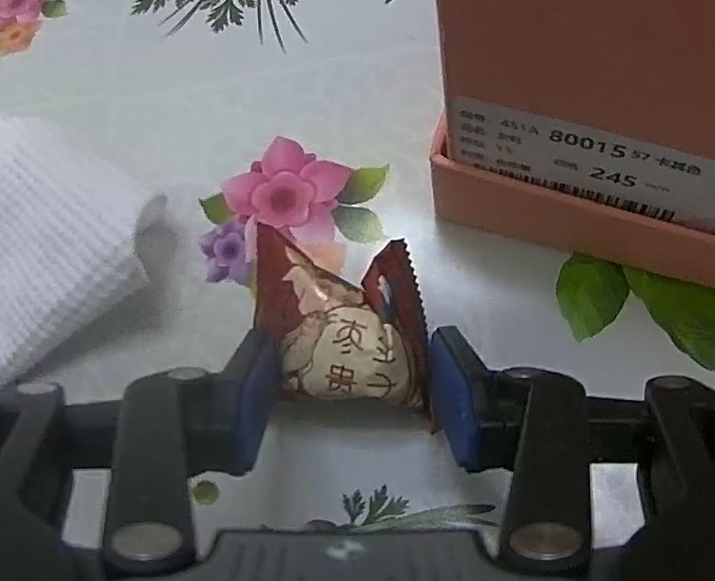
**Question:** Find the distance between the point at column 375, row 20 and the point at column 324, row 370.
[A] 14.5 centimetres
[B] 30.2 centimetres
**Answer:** [A]

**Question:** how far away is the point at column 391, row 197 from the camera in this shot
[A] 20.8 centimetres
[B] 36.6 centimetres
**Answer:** [A]

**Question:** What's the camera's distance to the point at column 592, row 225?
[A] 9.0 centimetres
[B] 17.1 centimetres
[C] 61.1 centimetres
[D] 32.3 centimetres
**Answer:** [B]

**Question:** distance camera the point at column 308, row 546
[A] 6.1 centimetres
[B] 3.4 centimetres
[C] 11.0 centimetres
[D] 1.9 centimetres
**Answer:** [A]

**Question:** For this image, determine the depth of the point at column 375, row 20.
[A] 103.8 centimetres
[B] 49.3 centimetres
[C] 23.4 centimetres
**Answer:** [C]

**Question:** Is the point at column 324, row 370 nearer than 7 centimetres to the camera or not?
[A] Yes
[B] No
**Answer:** [B]

